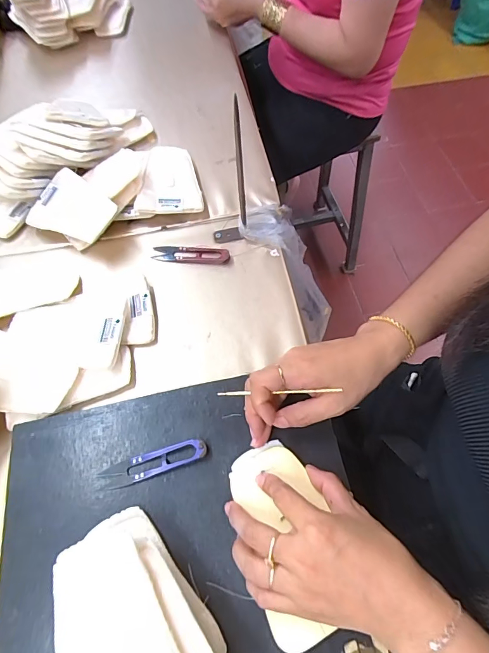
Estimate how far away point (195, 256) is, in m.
0.49
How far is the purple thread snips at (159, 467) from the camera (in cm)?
35.2
